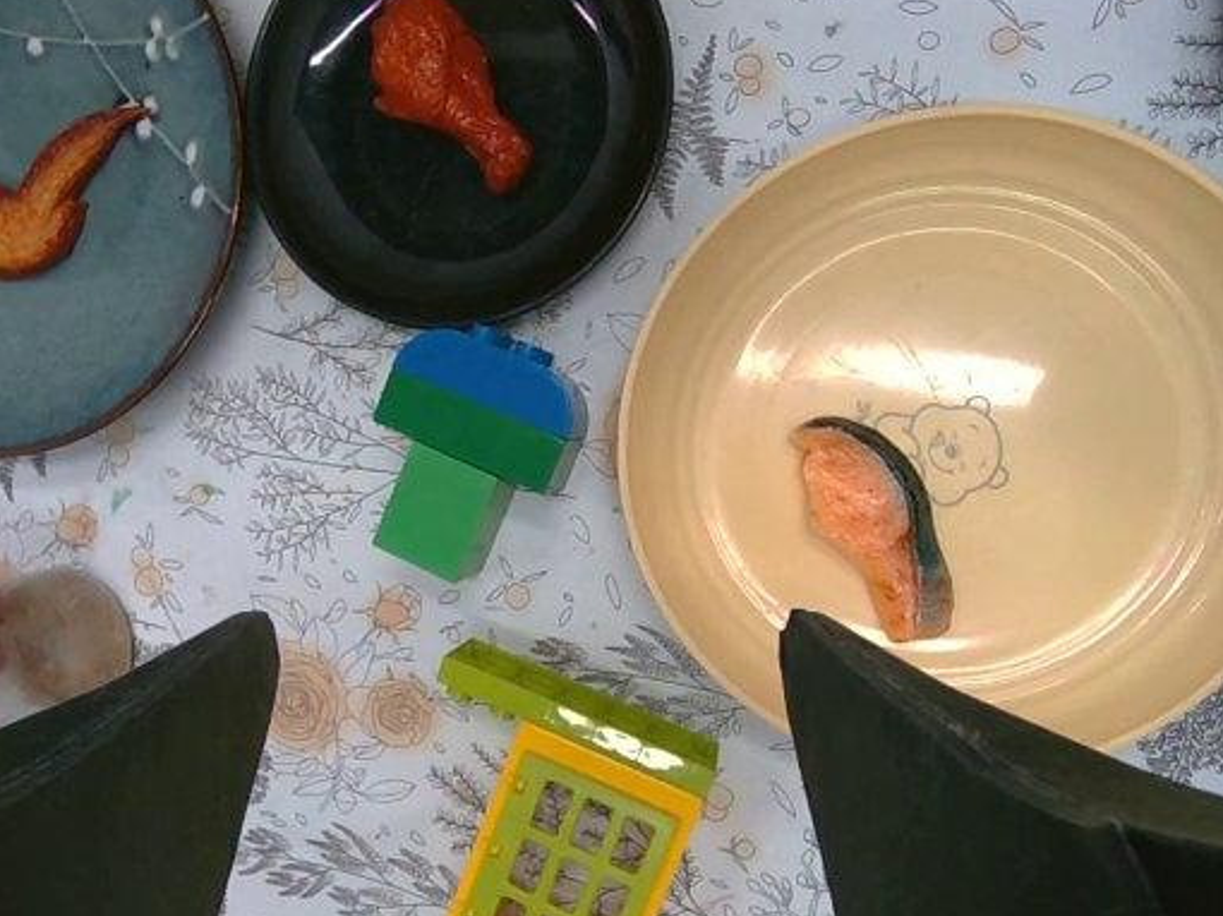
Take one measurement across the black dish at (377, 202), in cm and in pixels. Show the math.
Physical span: about 14.5 cm
Edges: (248, 127), (667, 127)
Apparent span = 667 - 248 = 419 px
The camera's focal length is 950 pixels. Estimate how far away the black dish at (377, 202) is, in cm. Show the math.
Depth = focal length * physical span / apparent span = 950 * 14.5 / 419 = 32.9 cm
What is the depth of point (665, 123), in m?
0.298
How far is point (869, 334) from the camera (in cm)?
30.2
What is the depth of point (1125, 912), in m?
0.063
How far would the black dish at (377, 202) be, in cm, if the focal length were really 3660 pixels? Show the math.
Depth = focal length * physical span / apparent span = 3660 * 14.5 / 419 = 126.7 cm
